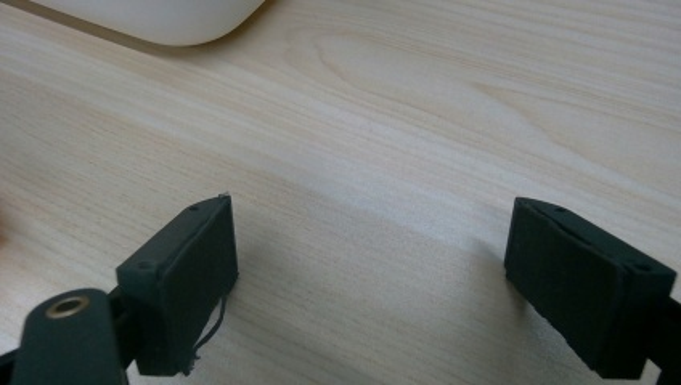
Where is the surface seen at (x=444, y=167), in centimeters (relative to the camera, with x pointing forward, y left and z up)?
(11.7, -3.5, 0.8)

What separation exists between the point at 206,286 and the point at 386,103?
0.092 meters

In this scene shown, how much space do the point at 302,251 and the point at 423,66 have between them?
0.091 meters

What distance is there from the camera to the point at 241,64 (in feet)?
0.469

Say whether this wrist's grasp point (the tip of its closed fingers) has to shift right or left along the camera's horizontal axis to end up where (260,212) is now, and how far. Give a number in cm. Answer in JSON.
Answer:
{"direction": "left", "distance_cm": 3.4}

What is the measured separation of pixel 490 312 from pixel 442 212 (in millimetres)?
31

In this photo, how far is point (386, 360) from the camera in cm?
8.9

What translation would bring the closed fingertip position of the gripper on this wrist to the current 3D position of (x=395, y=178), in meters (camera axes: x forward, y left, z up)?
(0.003, -0.010, 0.011)

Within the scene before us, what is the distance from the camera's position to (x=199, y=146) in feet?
0.402

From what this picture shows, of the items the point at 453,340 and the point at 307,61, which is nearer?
the point at 453,340

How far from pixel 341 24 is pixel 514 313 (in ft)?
0.435

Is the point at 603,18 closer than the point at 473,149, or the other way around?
the point at 473,149

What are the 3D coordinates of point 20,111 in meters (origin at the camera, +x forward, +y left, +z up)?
(0.132, 0.121, 0.031)

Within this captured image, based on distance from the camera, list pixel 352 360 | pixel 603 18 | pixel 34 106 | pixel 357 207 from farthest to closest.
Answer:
pixel 603 18, pixel 34 106, pixel 357 207, pixel 352 360

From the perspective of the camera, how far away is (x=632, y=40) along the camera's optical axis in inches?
5.88

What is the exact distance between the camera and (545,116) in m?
0.129

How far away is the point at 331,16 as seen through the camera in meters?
0.159

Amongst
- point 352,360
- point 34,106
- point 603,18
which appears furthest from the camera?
point 603,18

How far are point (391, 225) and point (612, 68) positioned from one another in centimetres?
11.9

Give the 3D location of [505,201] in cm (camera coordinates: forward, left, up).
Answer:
(11.1, -5.3, -0.3)

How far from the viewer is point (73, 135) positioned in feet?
0.412

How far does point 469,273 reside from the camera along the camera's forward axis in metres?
0.099

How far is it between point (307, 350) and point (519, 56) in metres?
0.139

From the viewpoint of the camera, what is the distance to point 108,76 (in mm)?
140

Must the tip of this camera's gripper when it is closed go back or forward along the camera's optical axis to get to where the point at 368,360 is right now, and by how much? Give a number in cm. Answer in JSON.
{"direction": "back", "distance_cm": 2.4}

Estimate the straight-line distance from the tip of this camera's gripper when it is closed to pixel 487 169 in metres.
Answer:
0.043

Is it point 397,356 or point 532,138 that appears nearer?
point 397,356
